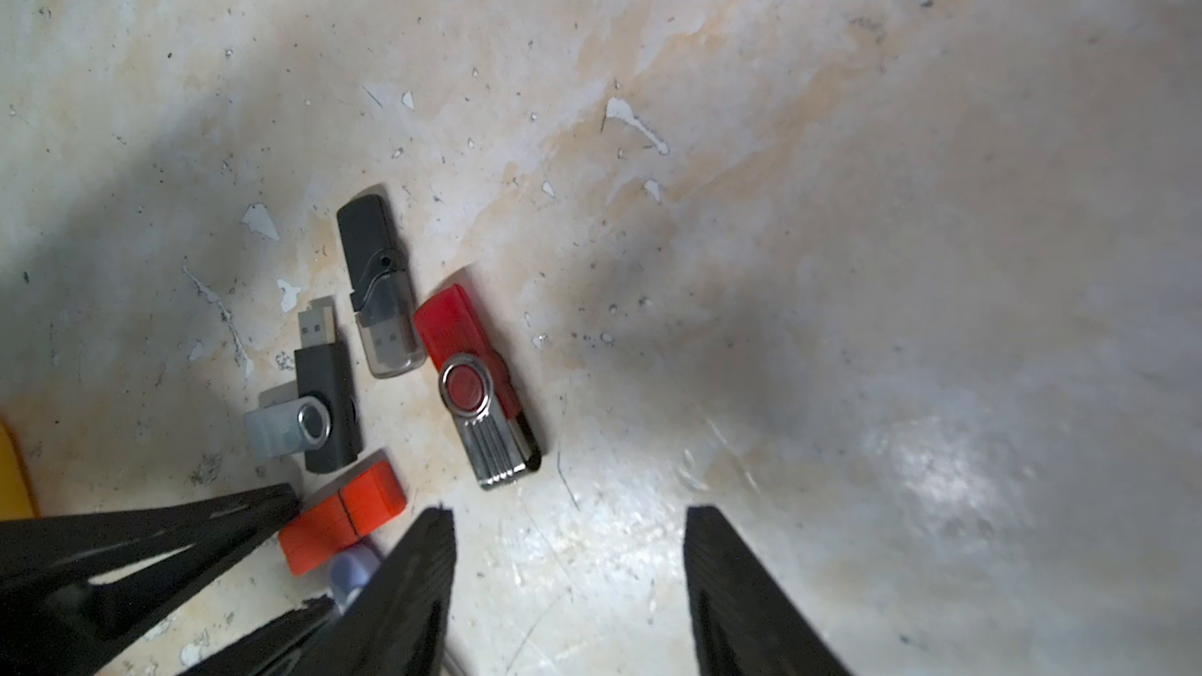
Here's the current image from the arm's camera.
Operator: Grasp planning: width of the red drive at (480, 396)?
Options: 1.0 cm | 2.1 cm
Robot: 2.1 cm
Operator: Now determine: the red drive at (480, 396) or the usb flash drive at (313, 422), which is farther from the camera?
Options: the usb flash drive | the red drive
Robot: the usb flash drive
